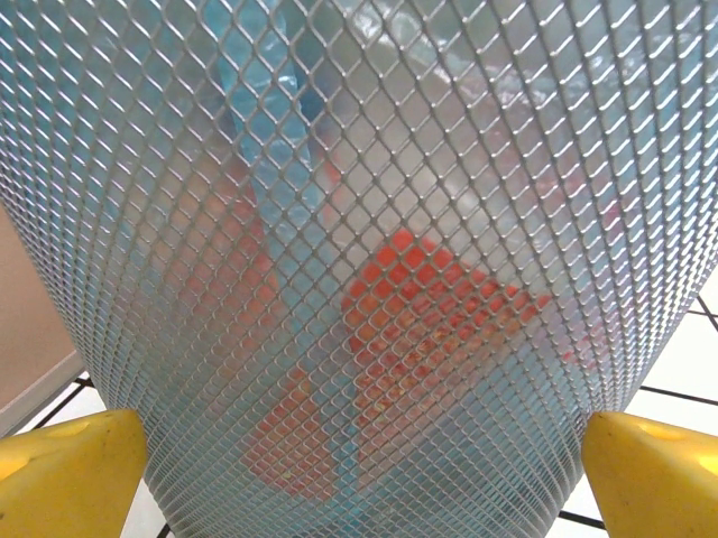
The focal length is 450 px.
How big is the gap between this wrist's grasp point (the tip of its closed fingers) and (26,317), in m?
0.308

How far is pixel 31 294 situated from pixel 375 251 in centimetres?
33.1

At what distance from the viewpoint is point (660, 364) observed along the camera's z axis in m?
0.294

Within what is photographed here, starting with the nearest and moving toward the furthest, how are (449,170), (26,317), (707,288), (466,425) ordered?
(449,170) < (466,425) < (26,317) < (707,288)

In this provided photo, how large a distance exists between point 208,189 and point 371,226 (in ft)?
0.082

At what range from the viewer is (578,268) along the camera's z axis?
0.234ft

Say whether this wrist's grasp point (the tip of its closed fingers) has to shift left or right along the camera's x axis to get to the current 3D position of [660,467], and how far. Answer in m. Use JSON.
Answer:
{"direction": "right", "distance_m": 0.048}

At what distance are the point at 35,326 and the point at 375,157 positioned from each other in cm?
33.8

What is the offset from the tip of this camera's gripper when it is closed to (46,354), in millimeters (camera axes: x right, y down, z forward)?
(-205, 21, 195)

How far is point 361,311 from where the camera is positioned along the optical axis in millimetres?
72

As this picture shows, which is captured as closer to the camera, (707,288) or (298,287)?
(298,287)

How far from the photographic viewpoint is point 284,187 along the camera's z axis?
63 mm

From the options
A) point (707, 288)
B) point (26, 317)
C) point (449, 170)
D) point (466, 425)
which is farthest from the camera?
point (707, 288)

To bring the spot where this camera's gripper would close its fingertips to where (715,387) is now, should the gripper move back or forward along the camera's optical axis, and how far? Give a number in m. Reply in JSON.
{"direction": "forward", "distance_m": 0.184}

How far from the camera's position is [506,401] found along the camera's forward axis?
85mm

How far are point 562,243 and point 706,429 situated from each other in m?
0.264

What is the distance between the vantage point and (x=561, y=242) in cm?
6.8

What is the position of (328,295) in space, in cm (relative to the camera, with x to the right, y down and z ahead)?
(-0.5, 0.4, 7.2)

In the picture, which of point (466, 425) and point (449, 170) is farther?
point (466, 425)

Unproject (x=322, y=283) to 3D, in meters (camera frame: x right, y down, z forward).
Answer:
(-0.005, 0.002, 0.071)

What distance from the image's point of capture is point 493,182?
62 mm

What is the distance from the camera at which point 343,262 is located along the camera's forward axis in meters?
0.068

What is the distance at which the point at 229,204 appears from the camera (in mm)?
66

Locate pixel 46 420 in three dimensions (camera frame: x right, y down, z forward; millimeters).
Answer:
(-172, 83, 243)

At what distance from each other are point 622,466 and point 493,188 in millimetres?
60
